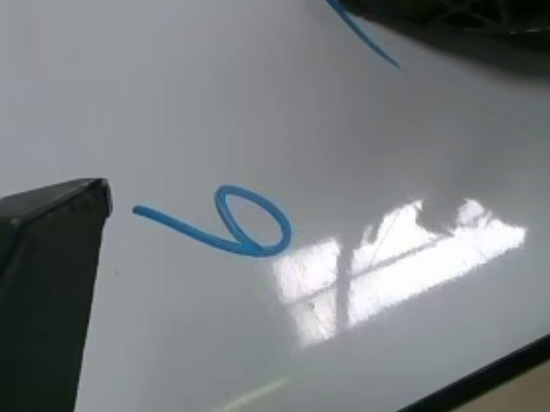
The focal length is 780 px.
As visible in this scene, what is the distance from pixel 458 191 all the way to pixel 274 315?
0.181 ft

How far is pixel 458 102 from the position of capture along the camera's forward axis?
19.6 centimetres

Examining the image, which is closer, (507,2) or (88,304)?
(88,304)

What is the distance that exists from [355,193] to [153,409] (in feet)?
0.215

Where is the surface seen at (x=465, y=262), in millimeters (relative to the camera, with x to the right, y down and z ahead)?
(44, 13, 180)

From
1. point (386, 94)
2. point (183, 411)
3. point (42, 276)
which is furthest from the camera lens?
point (386, 94)

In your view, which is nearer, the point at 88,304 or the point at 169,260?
the point at 88,304

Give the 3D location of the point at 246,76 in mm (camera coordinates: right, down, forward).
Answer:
(-7, -32, 189)

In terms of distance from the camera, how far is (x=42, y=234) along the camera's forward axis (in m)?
0.080

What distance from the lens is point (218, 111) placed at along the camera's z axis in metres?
0.184

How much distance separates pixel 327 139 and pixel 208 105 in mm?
30

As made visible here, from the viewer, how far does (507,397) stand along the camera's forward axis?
6.96 inches

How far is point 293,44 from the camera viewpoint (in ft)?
0.638

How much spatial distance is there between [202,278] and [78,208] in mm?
79

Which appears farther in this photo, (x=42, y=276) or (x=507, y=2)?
(x=507, y=2)

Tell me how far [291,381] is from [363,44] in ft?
0.287

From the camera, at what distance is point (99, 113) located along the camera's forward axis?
179mm

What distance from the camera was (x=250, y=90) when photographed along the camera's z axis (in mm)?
188

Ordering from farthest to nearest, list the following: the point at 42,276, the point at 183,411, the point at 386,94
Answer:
the point at 386,94 → the point at 183,411 → the point at 42,276

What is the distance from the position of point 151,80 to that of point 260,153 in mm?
32

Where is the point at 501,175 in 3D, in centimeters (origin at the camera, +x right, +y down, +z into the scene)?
(5.6, -0.8, 19.1)

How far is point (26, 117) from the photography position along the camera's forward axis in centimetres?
17.5

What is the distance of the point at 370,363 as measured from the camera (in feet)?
0.550
